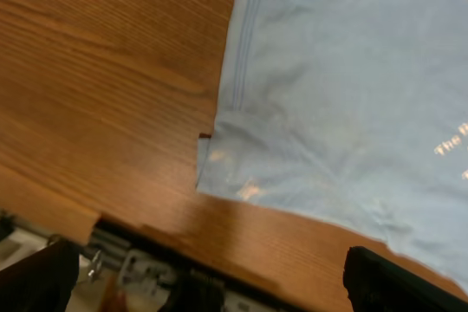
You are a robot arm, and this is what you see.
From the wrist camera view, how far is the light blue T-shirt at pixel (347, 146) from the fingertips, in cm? 22.7 centimeters
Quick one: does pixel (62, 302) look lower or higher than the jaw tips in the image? lower
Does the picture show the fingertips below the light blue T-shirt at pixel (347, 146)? yes
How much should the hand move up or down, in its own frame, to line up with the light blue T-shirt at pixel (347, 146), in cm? 3.9 centimeters down
